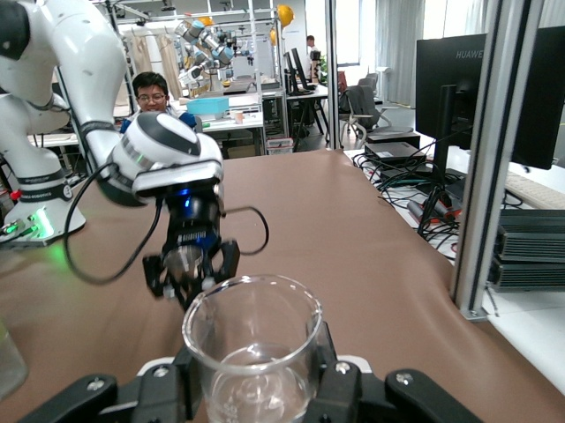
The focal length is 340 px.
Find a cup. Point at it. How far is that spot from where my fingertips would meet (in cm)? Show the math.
Where the fingertips would meet: pixel (262, 337), depth ≈ 16.4 cm
Cup: pixel (250, 328), depth ≈ 15.8 cm
Forward = object depth − fingertip depth = 15.8 − 16.4 = -0.6 cm
Right of the fingertips ≈ -0.5 cm
Down from the fingertips ≈ -0.6 cm
Straight-line distance = √(forward² + right² + down²) = √((-0.6)² + (-0.5)² + (-0.6)²) = 1.0 cm
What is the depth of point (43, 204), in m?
0.94
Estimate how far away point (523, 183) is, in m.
1.05
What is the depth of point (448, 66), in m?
1.01
